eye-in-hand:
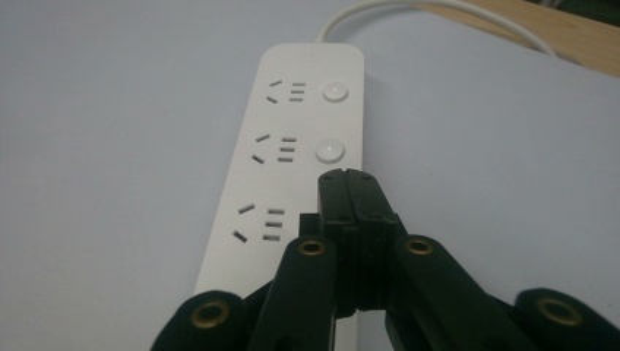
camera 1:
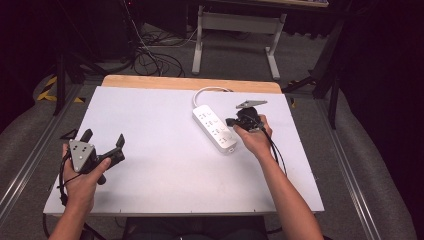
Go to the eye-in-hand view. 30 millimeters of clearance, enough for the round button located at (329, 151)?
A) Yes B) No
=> A)
